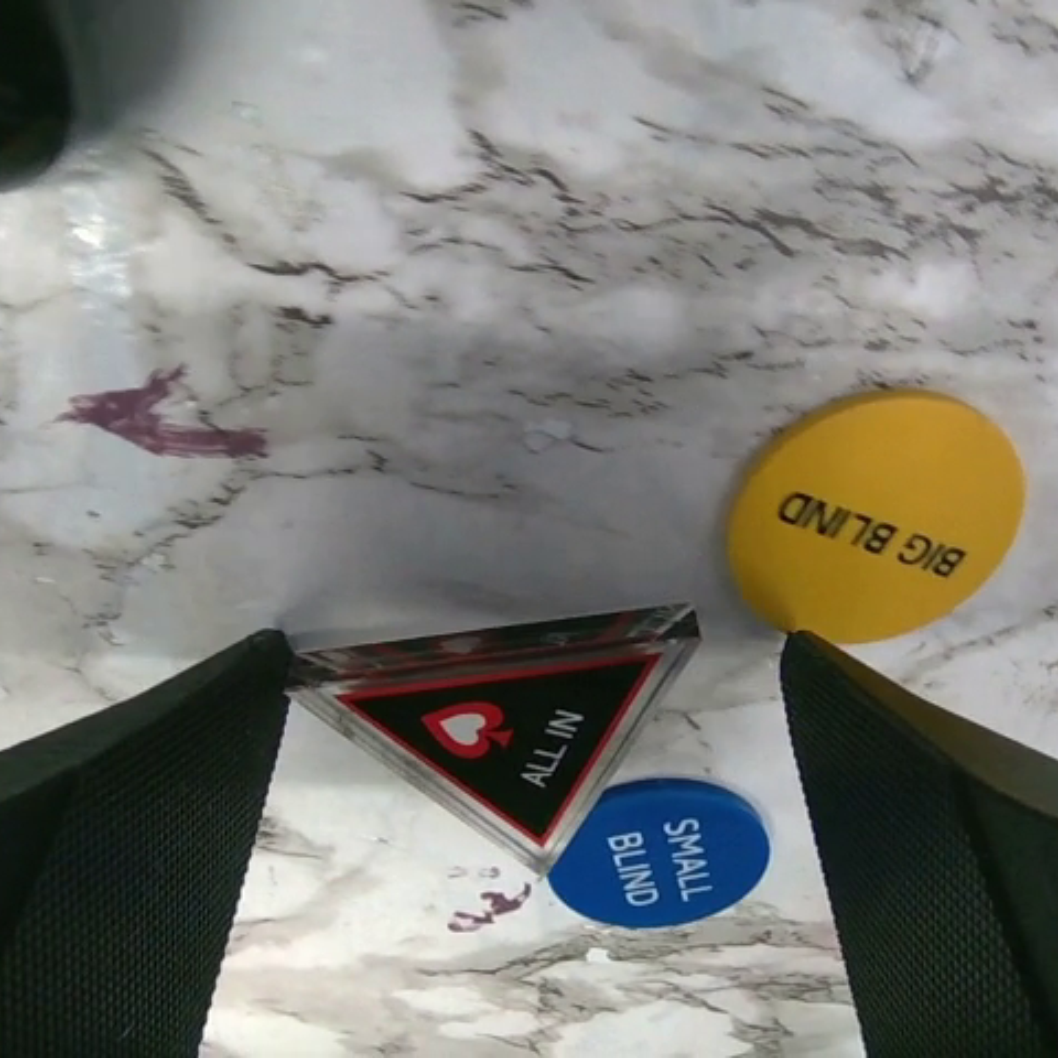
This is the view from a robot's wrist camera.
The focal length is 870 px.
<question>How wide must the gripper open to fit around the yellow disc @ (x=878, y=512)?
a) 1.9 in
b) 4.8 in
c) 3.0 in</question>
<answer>a)</answer>
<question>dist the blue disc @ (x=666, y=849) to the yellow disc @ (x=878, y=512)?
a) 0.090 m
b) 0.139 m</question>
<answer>a)</answer>
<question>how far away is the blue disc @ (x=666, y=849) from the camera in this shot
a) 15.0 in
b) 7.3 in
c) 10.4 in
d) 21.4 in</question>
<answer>b)</answer>
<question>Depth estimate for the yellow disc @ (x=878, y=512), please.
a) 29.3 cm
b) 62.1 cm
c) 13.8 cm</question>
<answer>c)</answer>
